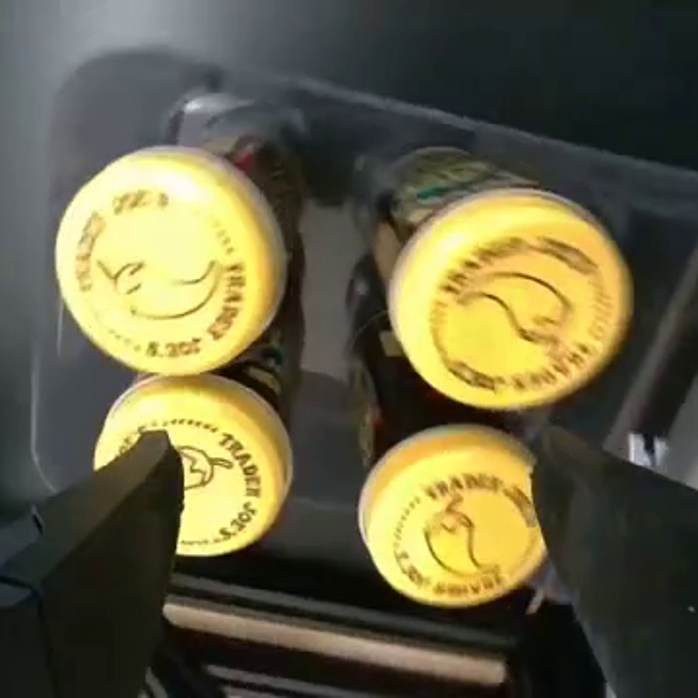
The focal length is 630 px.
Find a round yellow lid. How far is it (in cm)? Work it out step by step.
Position in the image: (169, 243)
Endpoints: (90, 180), (251, 341)
Apparent size = √((251 − 90)² + (341 − 180)²) = 228 px
True size ≈ 4.8 cm
Distance = focal length × true size / apparent size = 630 × 4.8 / 228 = 13.3 cm
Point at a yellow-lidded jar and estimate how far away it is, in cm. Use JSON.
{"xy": [444, 507], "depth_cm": 15.7}
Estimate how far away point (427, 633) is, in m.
0.305
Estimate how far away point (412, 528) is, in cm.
15.9
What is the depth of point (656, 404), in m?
0.272
